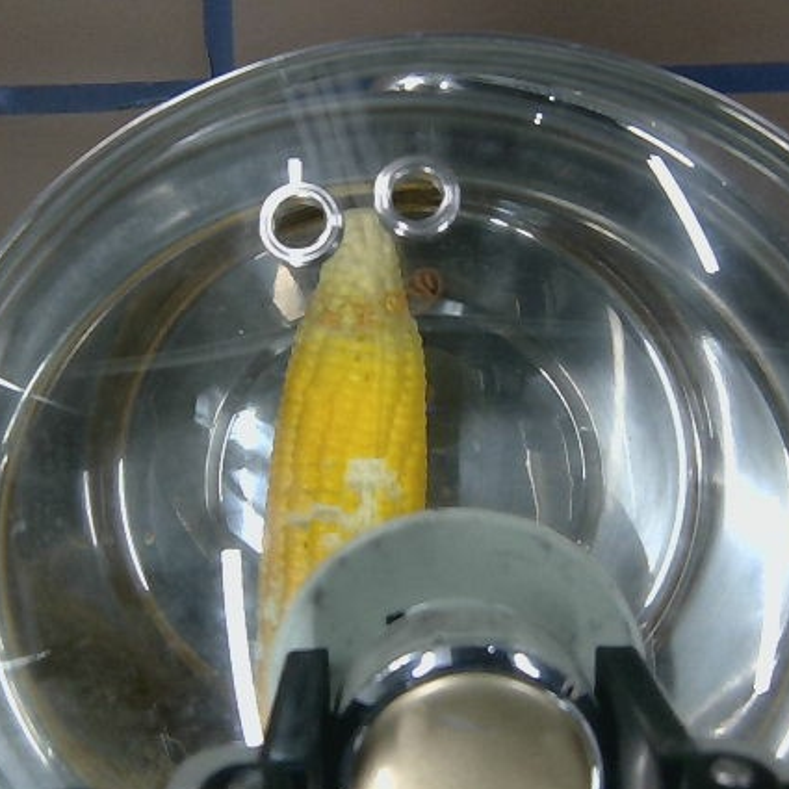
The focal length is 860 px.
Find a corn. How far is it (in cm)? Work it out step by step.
Pixel: (349, 435)
Edge pixels: (275, 436), (425, 451)
Apparent size = √((425 − 275)² + (451 − 436)²) = 151 px
Physical size ≈ 4.3 cm
Distance from the camera = focal length × physical size ÷ apparent size = 860 × 4.3 ÷ 151 = 24.5 cm
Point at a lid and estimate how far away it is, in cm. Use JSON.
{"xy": [697, 370], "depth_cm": 24.4}
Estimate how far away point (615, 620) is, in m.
0.151
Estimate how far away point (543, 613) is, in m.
0.145
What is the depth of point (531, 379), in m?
0.285
